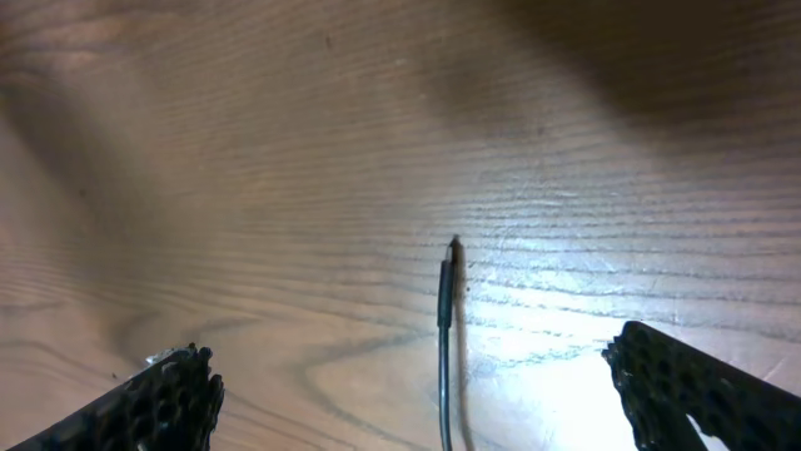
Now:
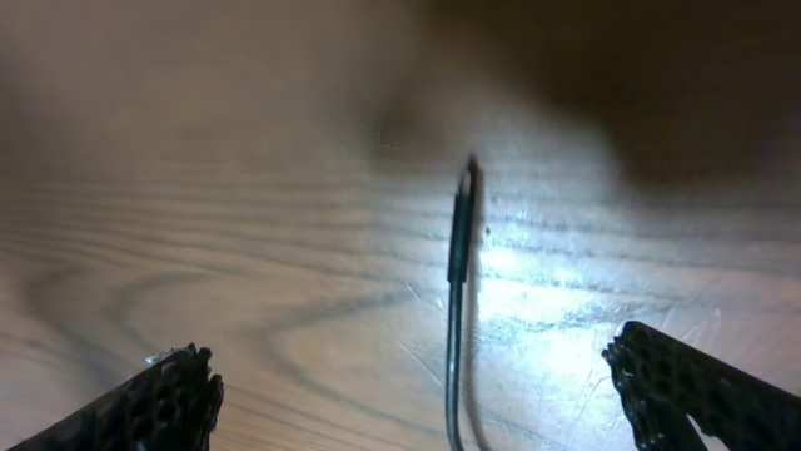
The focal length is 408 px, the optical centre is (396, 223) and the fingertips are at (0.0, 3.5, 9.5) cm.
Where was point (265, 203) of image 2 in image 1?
[306, 264]
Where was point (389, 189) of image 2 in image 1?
[397, 257]
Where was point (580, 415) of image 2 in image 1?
[549, 437]
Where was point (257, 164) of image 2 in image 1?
[300, 236]
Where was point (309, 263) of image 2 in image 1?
[338, 311]
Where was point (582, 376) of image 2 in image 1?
[547, 403]
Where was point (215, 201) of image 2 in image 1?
[268, 262]
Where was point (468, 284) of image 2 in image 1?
[456, 329]
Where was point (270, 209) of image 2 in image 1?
[310, 269]
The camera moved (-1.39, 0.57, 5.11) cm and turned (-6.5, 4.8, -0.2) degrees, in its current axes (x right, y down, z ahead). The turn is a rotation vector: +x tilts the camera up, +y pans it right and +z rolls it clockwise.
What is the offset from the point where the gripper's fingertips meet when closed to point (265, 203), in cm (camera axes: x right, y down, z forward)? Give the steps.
Match in image 1: (306, 264)
Lens distortion: small
With the camera's turn undone = (306, 264) rotated by (6.5, -4.8, 0.2) degrees = (270, 218)
Parallax in y = 218 - 203 = 15 px
Pixels from centre = 218 - 223 = -5 px
Depth = (focal length * move down - pixels from centre * move ahead) / parallax = (408 * 0.57 - (-5) * 5.11) / 15 = (232.56 - (-25.55)) / 15 = 258.11 / 15 = 17.2 cm
Right of the camera = (x - centre x) * depth / focal length = (265 - 396) * 17.2 / 408 = -5.5 cm
Down from the camera = (y - centre y) * depth / focal length = (203 - 223) * 17.2 / 408 = -0.8 cm
Offset = (right, down, depth) - fingertips = (-5.5, -0.8, 17.2) - (0.0, 3.5, 9.5) = (-5.5, -4.3, 7.7) cm
Between the fingers? no
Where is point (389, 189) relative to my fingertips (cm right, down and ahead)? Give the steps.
Match in image 1: (397, 257)
Lens distortion: small
With the camera's turn undone = (397, 257) rotated by (6.5, -4.8, 0.2) degrees = (363, 211)
Parallax in x = 363 - 389 = -26 px
Pixels from centre = 363 - 396 = -33 px
Depth = (focal length * move right - pixels from centre * move ahead) / parallax = (408 * (-1.39) - (-33) * 5.11) / (-26) = (-567.12 - (-168.63)) / (-26) = -398.49 / (-26) = 15.3 cm
Right of the camera = (x - centre x) * depth / focal length = (389 - 396) * 15.3 / 408 = -0.3 cm
Down from the camera = (y - centre y) * depth / focal length = (189 - 223) * 15.3 / 408 = -1.3 cm
Offset = (right, down, depth) - fingertips = (-0.3, -1.3, 15.3) - (0.0, 3.5, 9.5) = (-0.3, -4.8, 5.8) cm
Between the fingers? no
